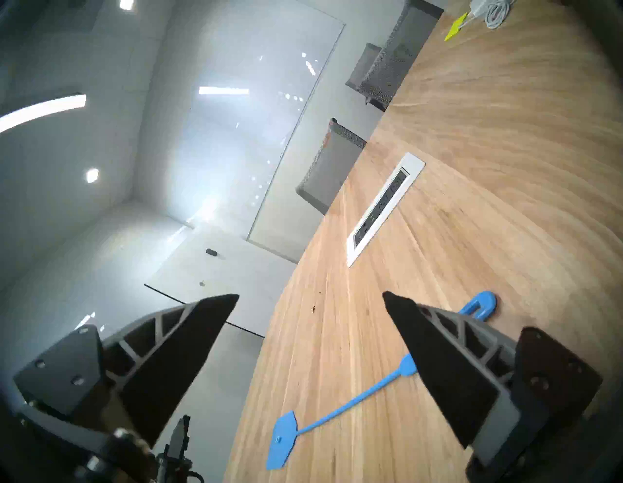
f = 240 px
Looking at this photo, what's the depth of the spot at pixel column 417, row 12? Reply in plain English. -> About 0.74m from the camera.
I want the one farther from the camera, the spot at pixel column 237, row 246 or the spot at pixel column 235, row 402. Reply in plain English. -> Looks like the spot at pixel column 237, row 246.
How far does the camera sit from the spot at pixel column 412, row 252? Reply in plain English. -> About 0.30m.
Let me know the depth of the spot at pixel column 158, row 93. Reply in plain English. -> About 2.52m from the camera.
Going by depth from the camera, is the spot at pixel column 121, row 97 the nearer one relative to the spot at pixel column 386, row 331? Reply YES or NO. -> NO
